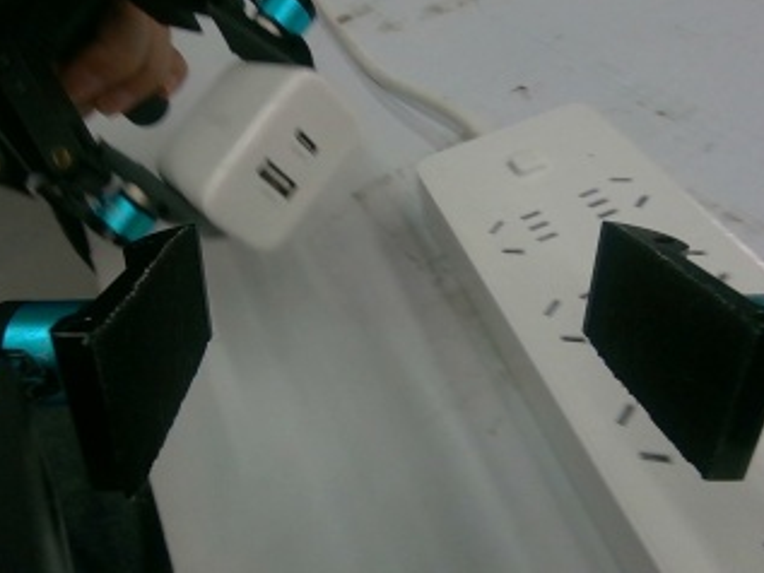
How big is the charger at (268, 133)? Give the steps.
Real span ≈ 4.9 cm
Opposite edges: (206, 215), (315, 74)
Span in pixels = sqrt((315 - 206)^2 + (215 - 74)^2) = 178 px
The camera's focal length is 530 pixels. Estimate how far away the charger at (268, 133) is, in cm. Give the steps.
Depth = focal length * real span / span in pixels = 530 * 4.9 / 178 = 14.6 cm
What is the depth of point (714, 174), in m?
0.237
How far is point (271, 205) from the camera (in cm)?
14.6
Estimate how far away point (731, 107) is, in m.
0.261
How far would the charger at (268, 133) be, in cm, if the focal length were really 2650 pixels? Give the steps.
Depth = focal length * real span / span in pixels = 2650 * 4.9 / 178 = 72.9 cm
